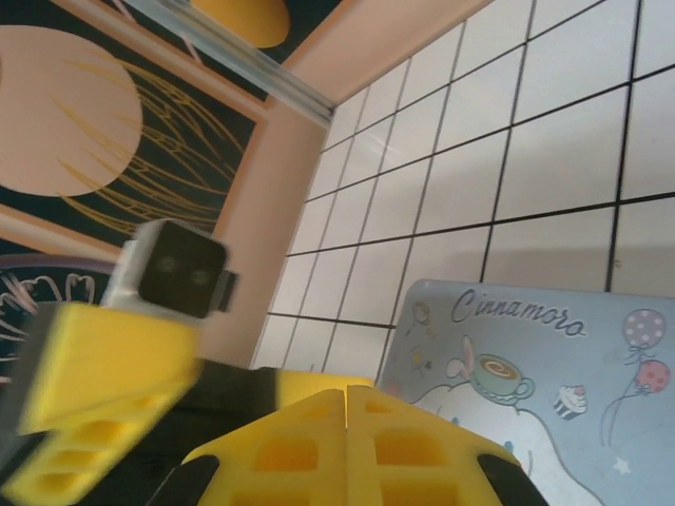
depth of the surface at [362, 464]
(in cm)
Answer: I'd estimate 6.1 centimeters.
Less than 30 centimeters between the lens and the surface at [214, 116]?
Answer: no
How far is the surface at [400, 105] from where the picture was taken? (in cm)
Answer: The depth is 57.7 centimeters.
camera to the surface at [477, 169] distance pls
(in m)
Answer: Roughly 0.402 meters.
